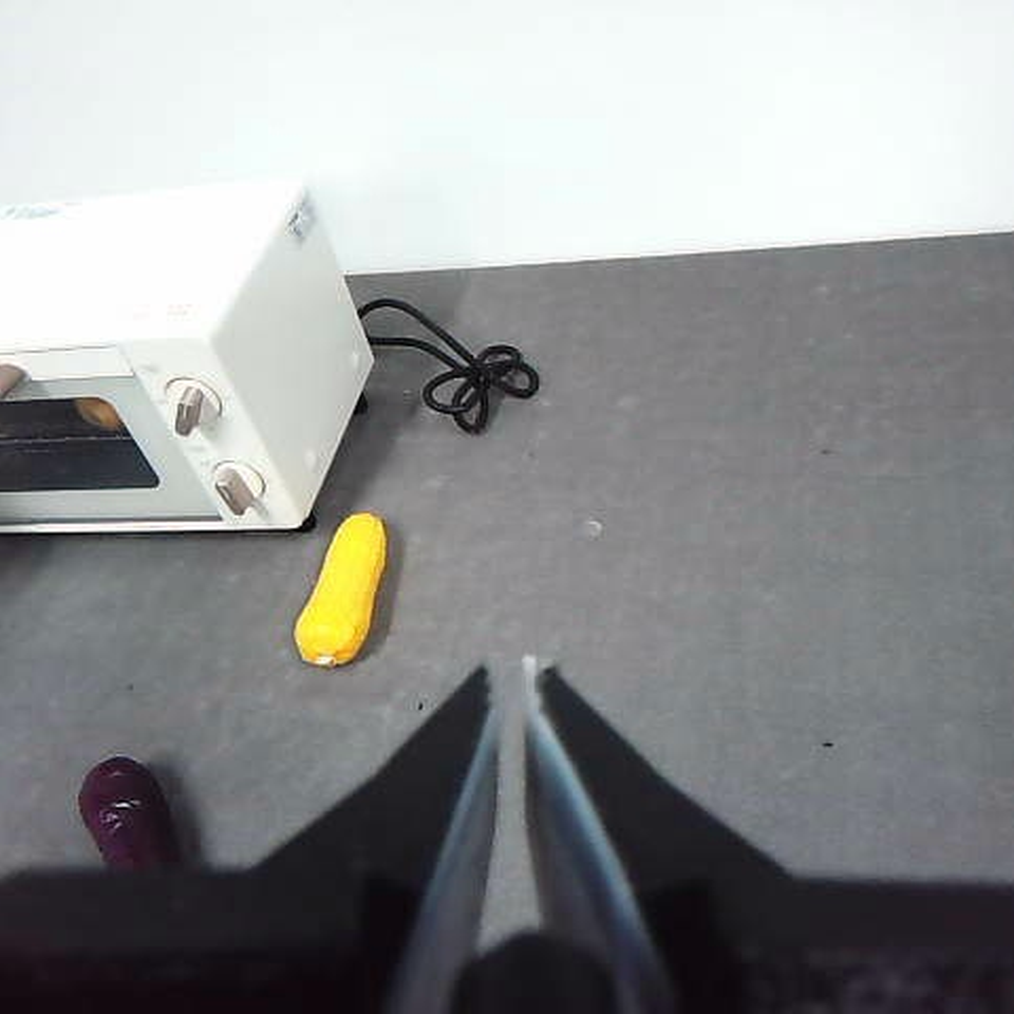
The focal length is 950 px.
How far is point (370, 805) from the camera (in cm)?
8.9
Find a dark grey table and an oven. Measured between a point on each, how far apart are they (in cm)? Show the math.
Dark grey table: at (843, 467), depth ≈ 68.7 cm
Oven: at (106, 296), depth ≈ 63.5 cm
Gap across the image ≈ 51.9 cm
Depth gap = 68.7 − 63.5 = 5.2 cm
Distance = √(gap across the image² + depth gap²) = √(51.9² + 5.2²) = 52.2 cm
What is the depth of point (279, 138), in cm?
91.2
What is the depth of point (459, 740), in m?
0.103
